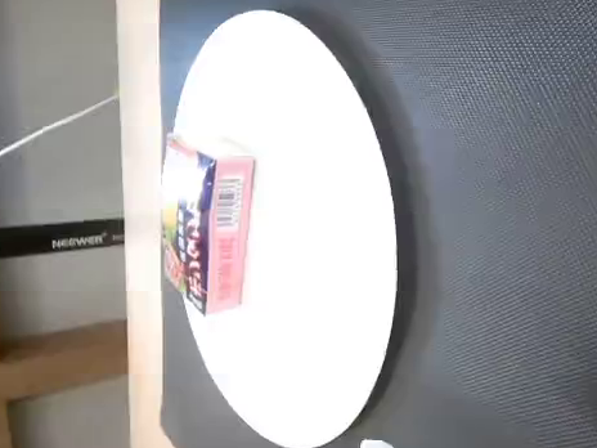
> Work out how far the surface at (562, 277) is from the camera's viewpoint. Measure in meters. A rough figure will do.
0.10 meters.
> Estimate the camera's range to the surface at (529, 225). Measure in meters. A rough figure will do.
0.10 meters.
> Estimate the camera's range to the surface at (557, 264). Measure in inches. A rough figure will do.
4 inches.
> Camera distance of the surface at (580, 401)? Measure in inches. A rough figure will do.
4 inches.
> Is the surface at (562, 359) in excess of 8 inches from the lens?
Nope.
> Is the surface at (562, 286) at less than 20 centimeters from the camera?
Yep.
